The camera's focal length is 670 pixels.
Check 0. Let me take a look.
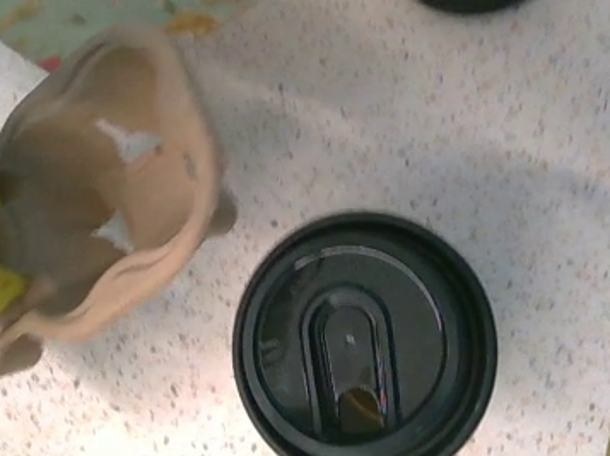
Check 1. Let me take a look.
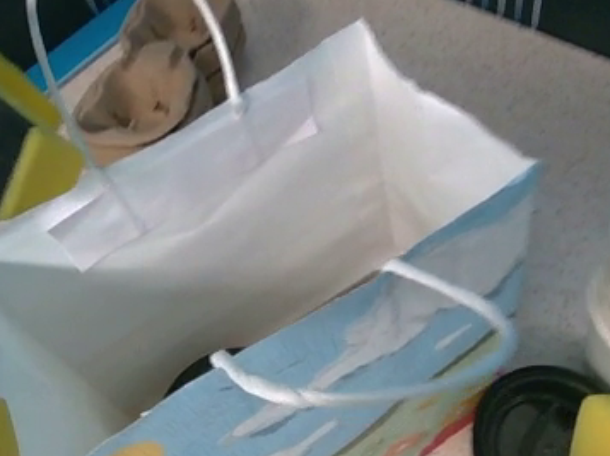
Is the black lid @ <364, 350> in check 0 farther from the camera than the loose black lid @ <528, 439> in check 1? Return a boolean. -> False
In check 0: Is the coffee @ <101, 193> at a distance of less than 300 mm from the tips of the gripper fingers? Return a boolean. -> True
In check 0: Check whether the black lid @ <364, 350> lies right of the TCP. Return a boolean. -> True
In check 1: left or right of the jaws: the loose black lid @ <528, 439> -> Right.
